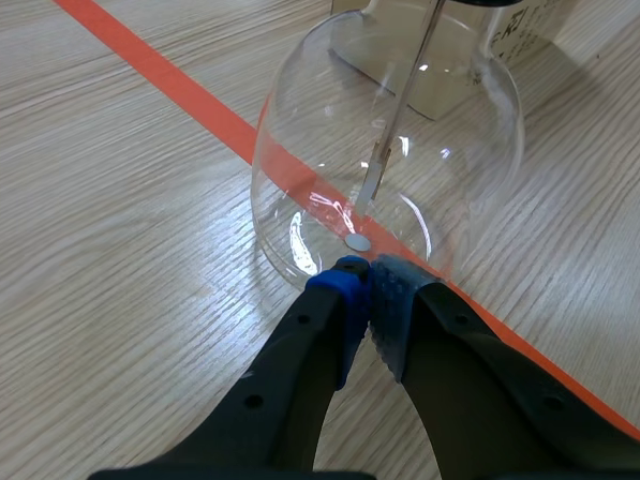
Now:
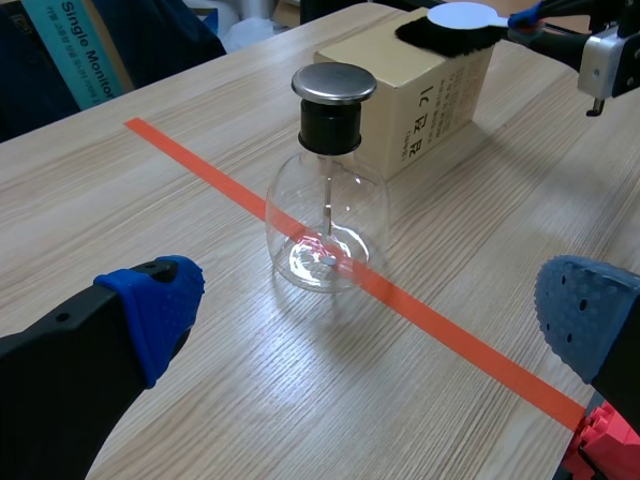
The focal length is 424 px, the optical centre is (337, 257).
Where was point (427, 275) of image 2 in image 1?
[524, 285]
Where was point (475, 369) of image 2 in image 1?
out of view
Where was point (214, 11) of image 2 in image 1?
out of view
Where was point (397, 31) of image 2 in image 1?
out of view
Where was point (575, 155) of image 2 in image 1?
out of view
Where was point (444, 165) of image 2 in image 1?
[525, 101]
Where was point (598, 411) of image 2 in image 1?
out of view
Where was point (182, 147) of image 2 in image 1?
[103, 10]
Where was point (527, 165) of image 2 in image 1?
[638, 118]
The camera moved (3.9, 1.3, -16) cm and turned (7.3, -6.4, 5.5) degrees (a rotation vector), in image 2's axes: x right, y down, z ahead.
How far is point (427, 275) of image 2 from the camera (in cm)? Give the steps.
Same point in image 1: (524, 285)
Lens distortion: small
Corrected for the turn = (524, 285) rotated by (-7.3, 6.4, -5.5) degrees = (592, 321)
Parallax in x = 592 - 427 = 165 px
Pixels from centre = 592 - 337 = 255 px
Depth = (focal length * move right - pixels from centre * move ahead) / parallax = (424 * 3.9 - 255 * (-16)) / 165 = (1653.6 - (-4080)) / 165 = 5733.6 / 165 = 34.7 cm
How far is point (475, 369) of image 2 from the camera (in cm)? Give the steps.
Same point in image 1: out of view, so can't triangulate
Depth by eye ~ 29.1 cm
